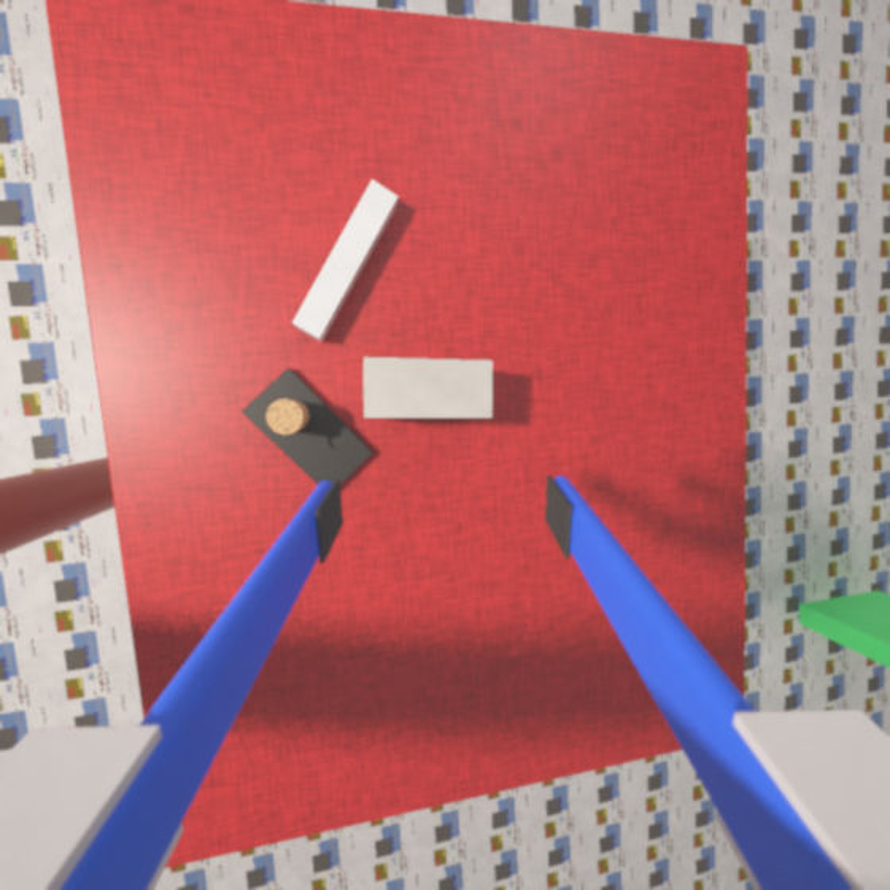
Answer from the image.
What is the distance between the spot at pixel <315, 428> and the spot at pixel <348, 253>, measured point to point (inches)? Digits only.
5.8
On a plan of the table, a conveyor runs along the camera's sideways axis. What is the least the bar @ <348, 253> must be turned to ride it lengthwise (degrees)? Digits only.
61
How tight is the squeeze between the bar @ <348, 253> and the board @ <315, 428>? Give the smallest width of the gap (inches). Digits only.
1.3
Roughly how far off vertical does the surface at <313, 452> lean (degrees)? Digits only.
90
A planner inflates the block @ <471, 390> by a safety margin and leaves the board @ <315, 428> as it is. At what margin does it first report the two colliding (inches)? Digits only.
0.7
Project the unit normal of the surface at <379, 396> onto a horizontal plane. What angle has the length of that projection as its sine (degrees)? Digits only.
0
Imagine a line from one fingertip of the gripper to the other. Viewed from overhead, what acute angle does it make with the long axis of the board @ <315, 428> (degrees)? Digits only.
48
